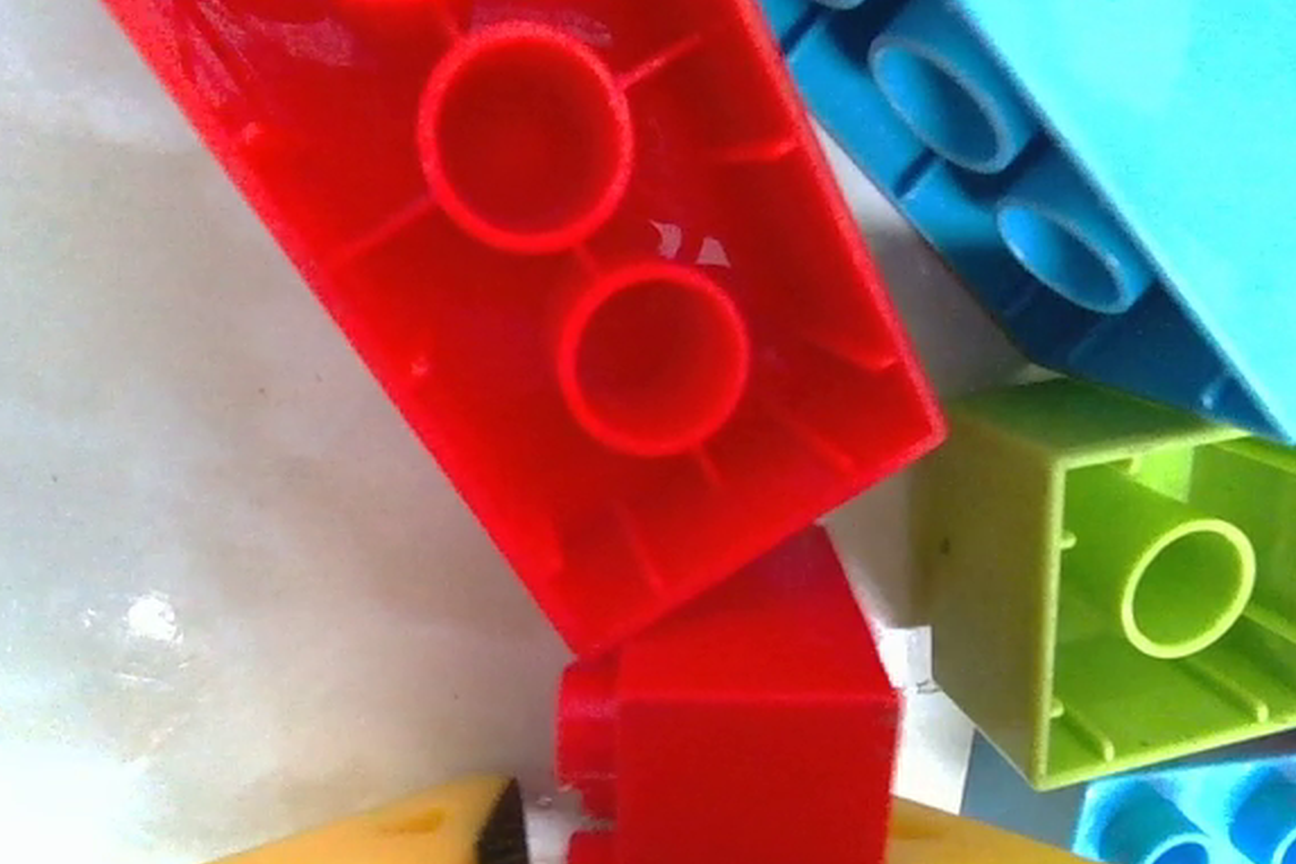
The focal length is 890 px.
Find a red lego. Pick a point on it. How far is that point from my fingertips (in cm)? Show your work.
Where the fingertips would meet: at (664, 823), depth ≈ 9.4 cm
Red lego: at (539, 168), depth ≈ 5.7 cm
Forward = object depth − fingertip depth = 5.7 − 9.4 = -3.7 cm
Right of the fingertips ≈ -0.8 cm
Down from the fingertips ≈ -5.5 cm
Straight-line distance = √(forward² + right² + down²) = √((-3.7)² + (-0.8)² + (-5.5)²) = 6.7 cm
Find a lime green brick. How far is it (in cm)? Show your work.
Position in the image: (1206, 638)
Opposite edges: (1144, 763), (1159, 408)
Size in the image = √((1159 − 1144)² + (763 − 408)²) = 355 px
Physical size ≈ 3.2 cm
Distance = focal length × physical size ÷ size in the image = 890 × 3.2 ÷ 355 = 8.0 cm
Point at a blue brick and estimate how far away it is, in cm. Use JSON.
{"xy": [1165, 123], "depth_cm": 5.2}
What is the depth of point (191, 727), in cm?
8.5
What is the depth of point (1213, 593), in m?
0.080
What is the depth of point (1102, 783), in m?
0.088
